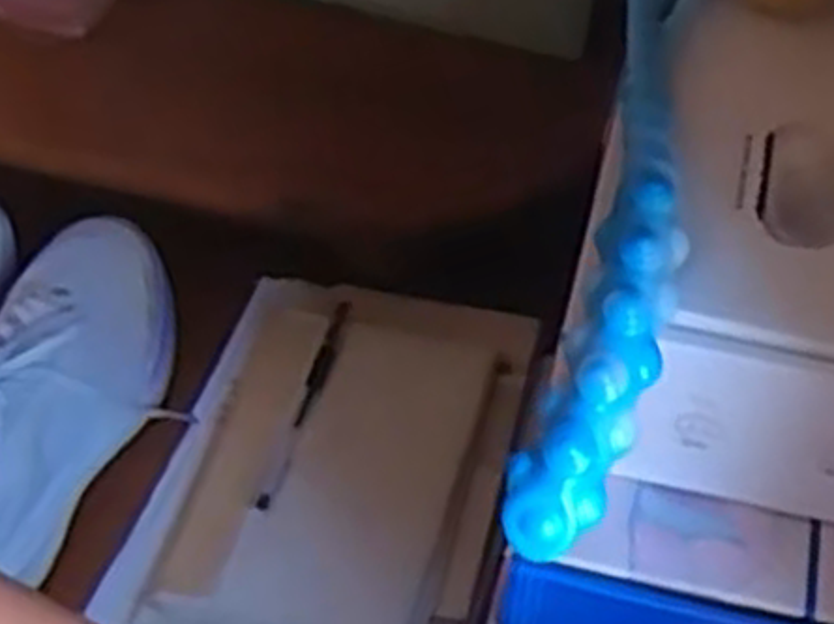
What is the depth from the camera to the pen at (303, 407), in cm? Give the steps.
Opposite edges: (347, 303), (261, 512)
True size parallel to the image plane ~ 13.5 cm
Apparent size = sqrt((347 - 261)**2 + (512 - 303)**2) = 226 px
Focal length ~ 1330 px
Distance from the camera = focal length * true size / apparent size = 1330 * 13.5 / 226 = 79.4 cm
